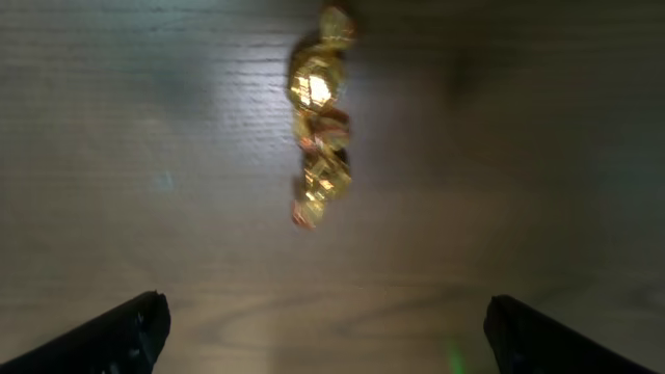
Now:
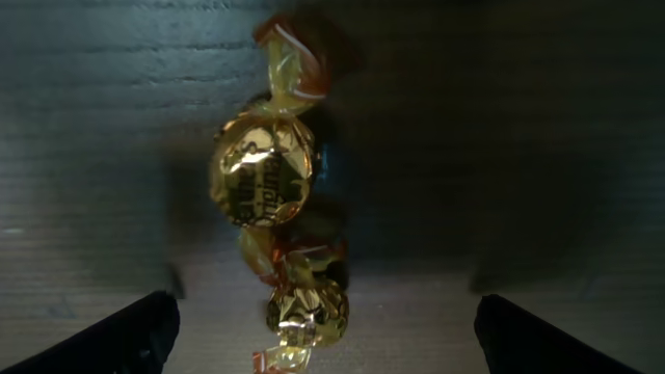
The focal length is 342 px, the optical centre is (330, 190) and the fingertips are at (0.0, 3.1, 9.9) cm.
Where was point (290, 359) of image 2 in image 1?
[315, 210]
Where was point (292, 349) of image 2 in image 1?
[317, 203]
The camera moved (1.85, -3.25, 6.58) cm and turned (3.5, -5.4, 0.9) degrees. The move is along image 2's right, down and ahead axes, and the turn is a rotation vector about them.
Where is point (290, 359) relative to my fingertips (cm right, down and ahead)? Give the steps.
Same point in image 1: (315, 210)
Lens distortion: small
Corrected for the turn = (315, 210) rotated by (-3.5, 5.4, -0.9) degrees = (348, 231)
Shift in y = 231 - 359 = -128 px
Pixels from centre = 231 - 190 = 41 px
Depth = (focal length * move down - pixels from centre * move ahead) / shift = (342 * (-3.25) - 41 * 6.58) / (-128) = (-1111.5 - 269.78) / (-128) = -1381.28 / (-128) = 10.8 cm
Right of the camera = (x - centre x) * depth / focal length = (290 - 330) * 10.8 / 342 = -1.3 cm
Down from the camera = (y - centre y) * depth / focal length = (359 - 190) * 10.8 / 342 = 5.3 cm
From the fingertips = (right, down, depth) - fingertips = (-1.3, 5.3, 10.8) - (0.0, 3.1, 9.9) = (-1.3, 2.2, 0.9) cm
Would closing now pinch that exact spot? no
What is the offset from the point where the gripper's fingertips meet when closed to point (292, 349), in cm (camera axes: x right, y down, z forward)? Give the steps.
Same point in image 1: (317, 203)
Lens distortion: small
Corrected for the turn = (317, 203) rotated by (-3.5, 5.4, -0.9) degrees = (350, 224)
Shift in y = 224 - 349 = -125 px
Pixels from centre = 224 - 190 = 34 px
Depth = (focal length * move down - pixels from centre * move ahead) / shift = (342 * (-3.25) - 34 * 6.58) / (-125) = (-1111.5 - 223.72) / (-125) = -1335.22 / (-125) = 10.7 cm
Right of the camera = (x - centre x) * depth / focal length = (292 - 330) * 10.7 / 342 = -1.2 cm
Down from the camera = (y - centre y) * depth / focal length = (349 - 190) * 10.7 / 342 = 5.0 cm
From the fingertips = (right, down, depth) - fingertips = (-1.2, 5.0, 10.7) - (0.0, 3.1, 9.9) = (-1.2, 1.9, 0.8) cm
Would closing now pinch that exact spot? no
